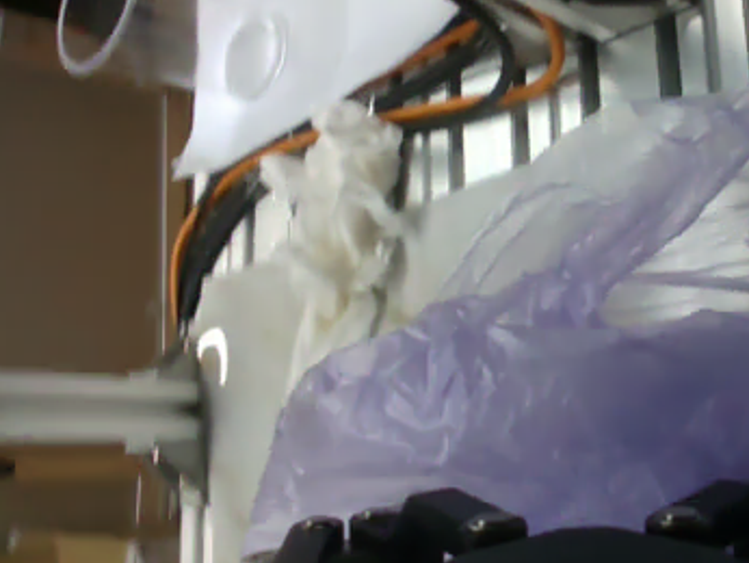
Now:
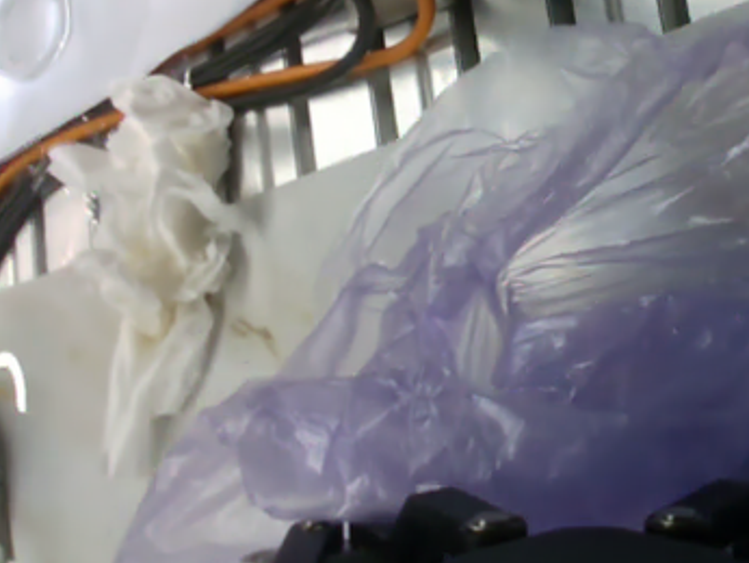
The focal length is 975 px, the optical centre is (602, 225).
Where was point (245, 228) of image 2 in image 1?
[406, 233]
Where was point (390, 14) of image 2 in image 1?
[529, 56]
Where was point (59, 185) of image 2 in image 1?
[268, 189]
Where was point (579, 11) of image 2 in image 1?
[682, 58]
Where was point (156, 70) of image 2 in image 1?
[350, 96]
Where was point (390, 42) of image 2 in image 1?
[529, 79]
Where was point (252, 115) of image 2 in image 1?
[419, 137]
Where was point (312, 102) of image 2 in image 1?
[466, 128]
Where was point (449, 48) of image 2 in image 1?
[576, 85]
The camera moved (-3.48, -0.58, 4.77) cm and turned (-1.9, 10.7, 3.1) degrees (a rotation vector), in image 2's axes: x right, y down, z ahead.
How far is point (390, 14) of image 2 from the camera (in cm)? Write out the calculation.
Same point in image 1: (529, 56)
Lens distortion: small
Without the rotation = (529, 56) rotated by (1.9, -10.7, -3.1) degrees = (330, 26)
Shift in x = 330 − 390 = -60 px
Pixels from centre = 330 − 602 = -272 px
Depth = (focal length × move right − pixels from centre × move ahead) ÷ shift = (975 × (-3.48) − (-272) × 4.77) ÷ (-60) = (-3393 − (-1297.44)) ÷ (-60) = -2095.56 ÷ (-60) = 34.9 cm
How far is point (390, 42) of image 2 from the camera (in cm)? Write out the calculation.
Same point in image 1: (529, 79)
Lens distortion: small
Without the rotation = (529, 79) rotated by (1.9, -10.7, -3.1) degrees = (331, 50)
Shift in x = 331 − 390 = -59 px
Pixels from centre = 331 − 602 = -271 px
Depth = (focal length × move right − pixels from centre × move ahead) ÷ shift = (975 × (-3.48) − (-271) × 4.77) ÷ (-59) = (-3393 − (-1292.67)) ÷ (-59) = -2100.33 ÷ (-59) = 35.6 cm
